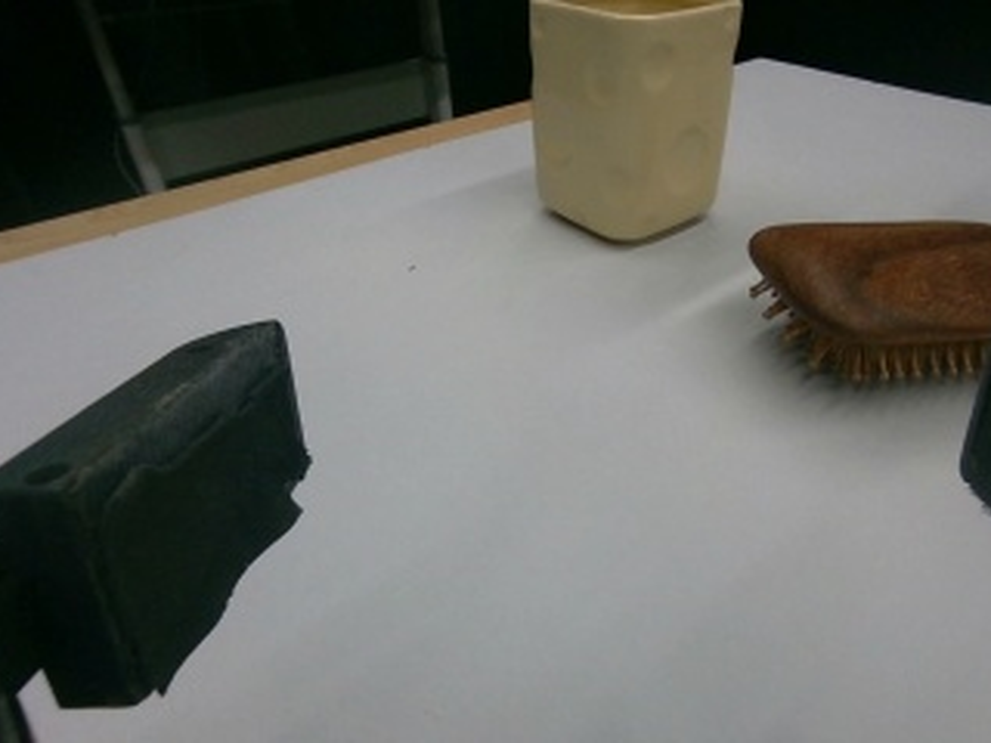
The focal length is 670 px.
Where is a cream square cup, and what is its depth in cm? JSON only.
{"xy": [633, 54], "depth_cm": 28.9}
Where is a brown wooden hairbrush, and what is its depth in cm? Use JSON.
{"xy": [896, 292], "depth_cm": 24.7}
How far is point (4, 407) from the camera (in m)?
0.245
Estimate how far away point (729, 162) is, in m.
0.457
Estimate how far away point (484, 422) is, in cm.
24.3
